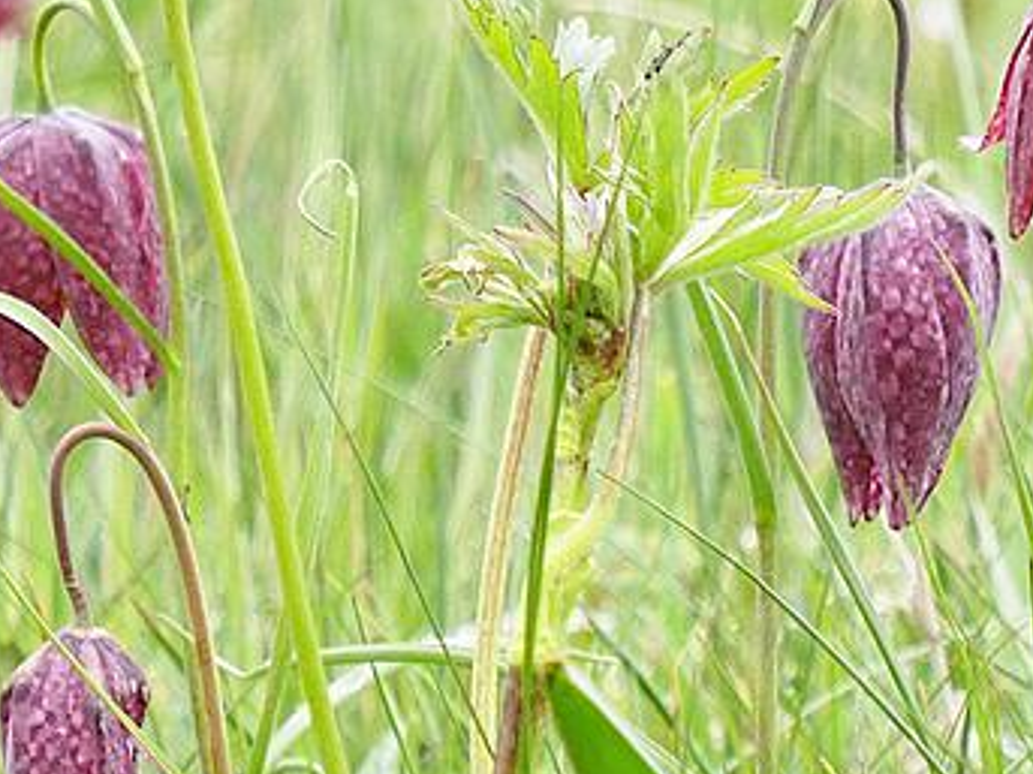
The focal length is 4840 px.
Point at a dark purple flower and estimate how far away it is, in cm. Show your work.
Location: (898, 347)
Opposite edges: (871, 516), (926, 188)
Size in pixels = sqrt((926 - 871)^2 + (516 - 188)^2) = 333 px
Real size: about 3.9 cm
Depth = focal length * real size / size in pixels = 4840 * 3.9 / 333 = 56.7 cm
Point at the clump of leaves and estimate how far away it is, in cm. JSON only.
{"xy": [621, 170], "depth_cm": 53.1}
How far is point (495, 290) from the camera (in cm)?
54.3
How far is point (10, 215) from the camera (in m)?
0.587
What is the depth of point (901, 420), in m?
0.569
